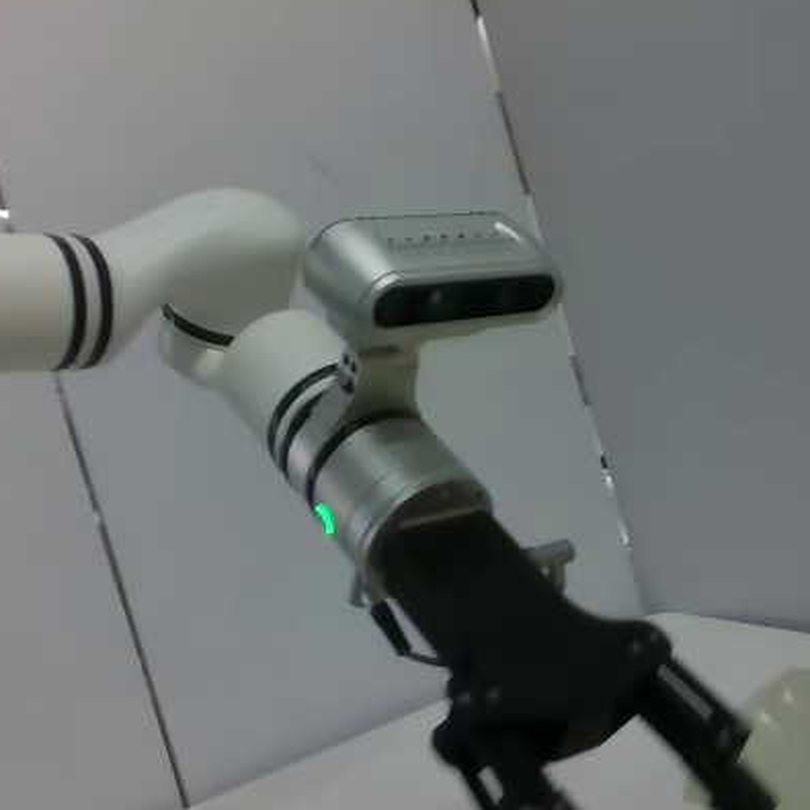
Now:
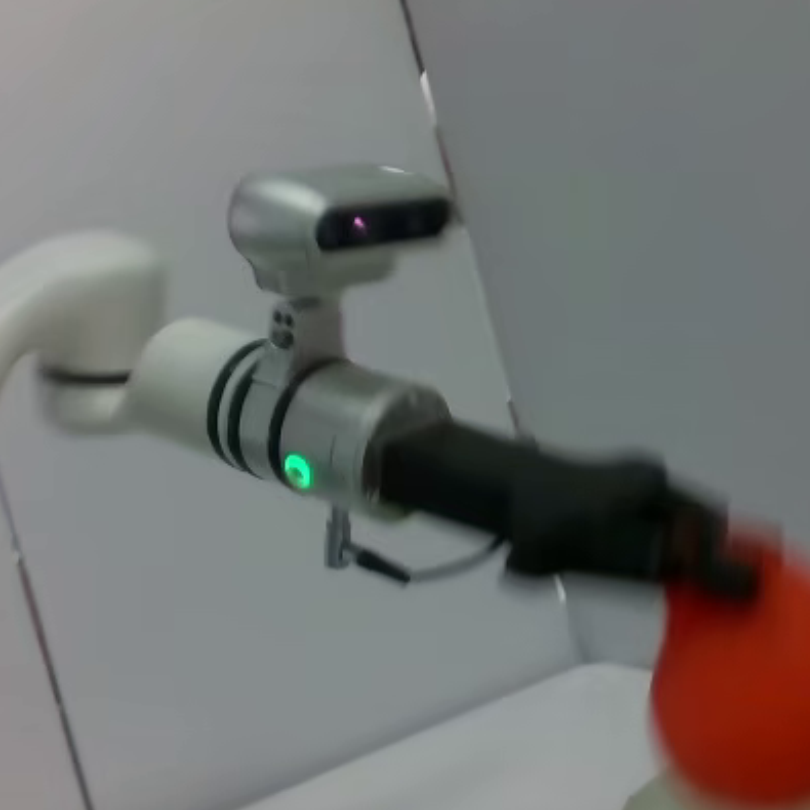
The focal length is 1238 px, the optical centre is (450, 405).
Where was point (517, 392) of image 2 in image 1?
[580, 347]
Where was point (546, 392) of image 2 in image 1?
[609, 346]
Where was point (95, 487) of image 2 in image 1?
[171, 447]
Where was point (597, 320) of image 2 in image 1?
[660, 272]
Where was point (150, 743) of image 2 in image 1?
[230, 694]
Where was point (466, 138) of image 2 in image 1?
[525, 94]
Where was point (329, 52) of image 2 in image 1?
[387, 12]
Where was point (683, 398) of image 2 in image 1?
[749, 348]
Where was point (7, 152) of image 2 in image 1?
[77, 121]
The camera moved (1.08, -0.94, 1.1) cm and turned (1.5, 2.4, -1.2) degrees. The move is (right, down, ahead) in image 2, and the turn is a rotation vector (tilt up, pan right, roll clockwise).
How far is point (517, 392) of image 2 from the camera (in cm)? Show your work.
In image 1: (580, 347)
Lens distortion: small
With the camera's turn undone = (580, 347) rotated by (-1.5, -2.4, 1.2) degrees = (529, 382)
Parallax in x = 529 − 517 = 12 px
Pixels from centre = 529 − 450 = 79 px
Depth = (focal length × move right − pixels from centre × move ahead) ÷ parallax = (1238 × 1.08 − 79 × 1.1) ÷ 12 = (1337.04 − 86.9) ÷ 12 = 1250.14 ÷ 12 = 104.2 cm
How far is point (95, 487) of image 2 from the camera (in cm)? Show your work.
In image 1: (171, 447)
Lens distortion: small
With the camera's turn undone = (171, 447) rotated by (-1.5, -2.4, 1.2) degrees = (114, 474)
Parallax in x = 114 − 95 = 19 px
Pixels from centre = 114 − 450 = -336 px
Depth = (focal length × move right − pixels from centre × move ahead) ÷ parallax = (1238 × 1.08 − (-336) × 1.1) ÷ 19 = (1337.04 − (-369.6)) ÷ 19 = 1706.64 ÷ 19 = 89.8 cm
